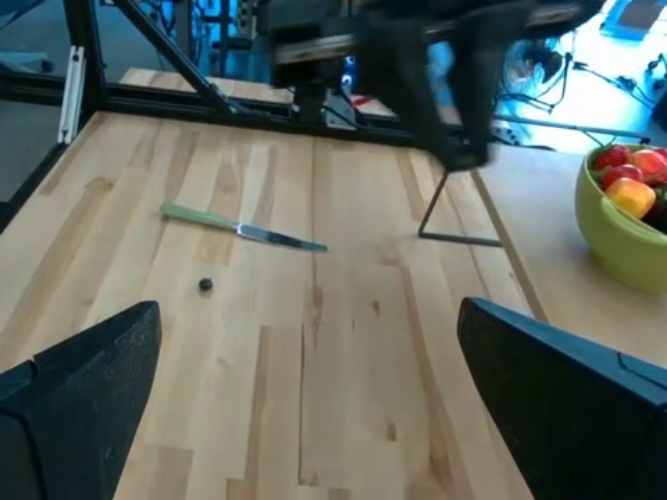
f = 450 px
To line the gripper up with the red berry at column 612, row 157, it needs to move 260 millimeters right.
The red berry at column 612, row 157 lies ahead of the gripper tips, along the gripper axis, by 269 millimeters.
